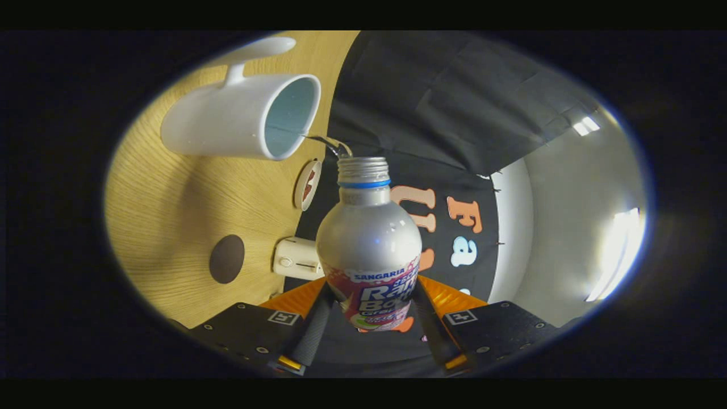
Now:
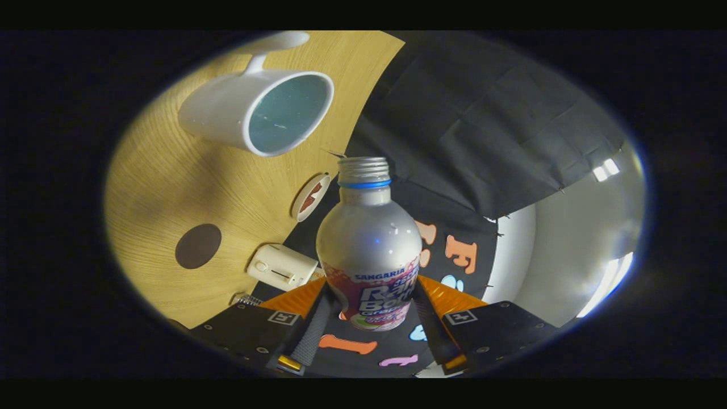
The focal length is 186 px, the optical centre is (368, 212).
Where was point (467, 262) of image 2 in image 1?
[473, 221]
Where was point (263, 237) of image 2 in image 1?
[277, 233]
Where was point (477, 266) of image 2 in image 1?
[483, 224]
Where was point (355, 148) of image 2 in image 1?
[335, 129]
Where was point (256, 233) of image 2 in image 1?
[270, 232]
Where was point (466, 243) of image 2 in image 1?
[466, 202]
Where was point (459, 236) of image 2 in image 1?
[458, 196]
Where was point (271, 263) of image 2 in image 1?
[293, 256]
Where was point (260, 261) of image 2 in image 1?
[283, 257]
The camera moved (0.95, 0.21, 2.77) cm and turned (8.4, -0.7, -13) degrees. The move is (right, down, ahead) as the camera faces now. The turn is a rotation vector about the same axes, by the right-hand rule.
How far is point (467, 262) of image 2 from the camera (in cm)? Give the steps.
Same point in image 1: (473, 221)
Lens distortion: too large to triangulate
Depth ≈ 98.2 cm
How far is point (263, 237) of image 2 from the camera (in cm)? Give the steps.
Same point in image 1: (277, 233)
Lens distortion: too large to triangulate
Depth ≈ 44.4 cm
